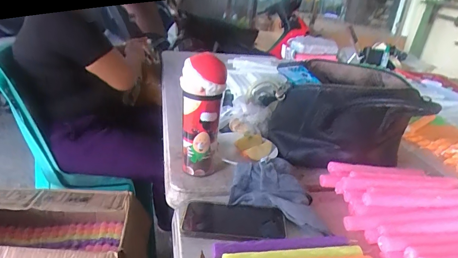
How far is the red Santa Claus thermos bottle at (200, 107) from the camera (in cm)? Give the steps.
Endpoints: (205, 52), (196, 176)
Physical size ≈ 23.4 cm
Size in pixels = √((205 − 196)² + (176 − 52)²) = 124 px
Focal length ≈ 340 px
Distance from the camera = focal length × physical size / size in pixels = 340 × 23.4 / 124 = 64.2 cm
